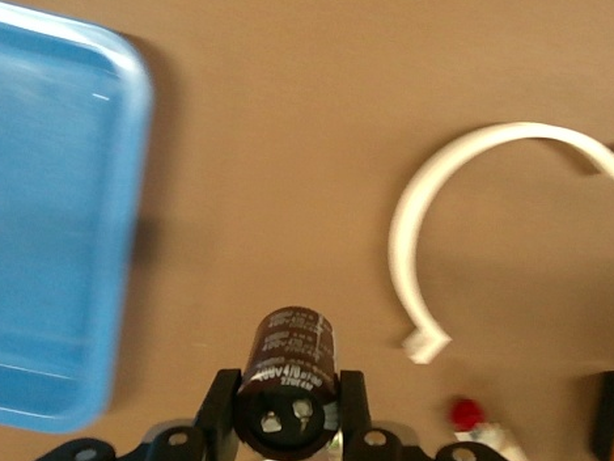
**Question:** Give the depth of the spot at (371, 98) relative to the camera. Give it in cm. Format: JSON
**Answer:** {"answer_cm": 31.8}

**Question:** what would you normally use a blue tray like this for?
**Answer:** holding or carrying things

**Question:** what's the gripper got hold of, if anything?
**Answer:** it's holding a dark brown capacitor.

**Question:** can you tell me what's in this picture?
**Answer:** a robot gripper holds a dark cylindrical capacitor over a brown surface, with a blue tray on the left, a curved white object on the right and a small red item near the bottom.

